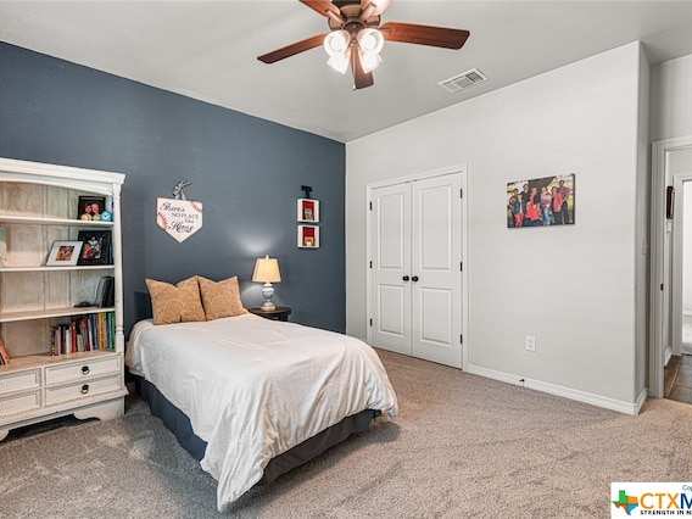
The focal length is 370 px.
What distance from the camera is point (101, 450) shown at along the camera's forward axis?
2159 mm

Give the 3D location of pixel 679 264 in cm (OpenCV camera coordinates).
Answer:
(378, 6, 437)

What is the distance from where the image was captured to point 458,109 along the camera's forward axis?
145 inches

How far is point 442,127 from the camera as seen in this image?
383 centimetres

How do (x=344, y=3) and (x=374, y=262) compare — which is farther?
(x=374, y=262)

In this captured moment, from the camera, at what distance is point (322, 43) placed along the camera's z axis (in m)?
1.96

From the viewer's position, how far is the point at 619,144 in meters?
2.77

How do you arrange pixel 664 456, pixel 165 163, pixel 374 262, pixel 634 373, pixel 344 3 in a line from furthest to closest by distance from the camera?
pixel 374 262
pixel 165 163
pixel 634 373
pixel 664 456
pixel 344 3

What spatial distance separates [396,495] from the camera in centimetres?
181

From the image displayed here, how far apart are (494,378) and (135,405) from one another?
310 cm

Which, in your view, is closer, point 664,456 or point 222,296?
point 664,456

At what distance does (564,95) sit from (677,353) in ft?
11.3

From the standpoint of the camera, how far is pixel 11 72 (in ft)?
8.21

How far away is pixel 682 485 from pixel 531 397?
1154 millimetres

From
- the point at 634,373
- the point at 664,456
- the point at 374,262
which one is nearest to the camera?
the point at 664,456

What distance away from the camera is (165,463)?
6.70 feet

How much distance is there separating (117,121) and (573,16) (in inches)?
135

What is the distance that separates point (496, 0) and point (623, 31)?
1.04m

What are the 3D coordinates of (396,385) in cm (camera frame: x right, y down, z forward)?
(44, 112, 330)

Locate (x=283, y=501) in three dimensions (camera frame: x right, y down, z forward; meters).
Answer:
(-0.30, 1.16, 1.75)

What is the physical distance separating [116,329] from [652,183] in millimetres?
4280

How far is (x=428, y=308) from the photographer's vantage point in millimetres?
4051
